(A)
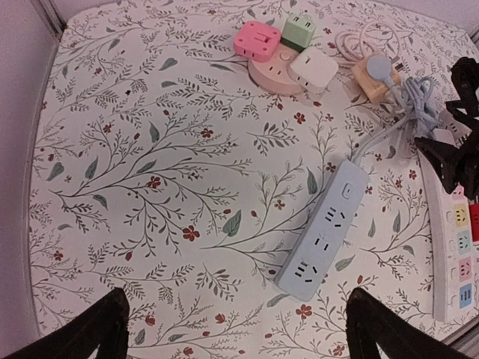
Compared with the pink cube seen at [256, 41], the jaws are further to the left in the image.
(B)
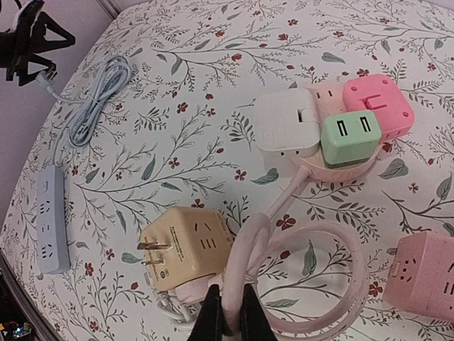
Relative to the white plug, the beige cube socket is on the left in the image.
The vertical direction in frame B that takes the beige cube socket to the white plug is up.
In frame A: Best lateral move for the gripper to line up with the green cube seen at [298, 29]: right.
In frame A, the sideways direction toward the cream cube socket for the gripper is right.
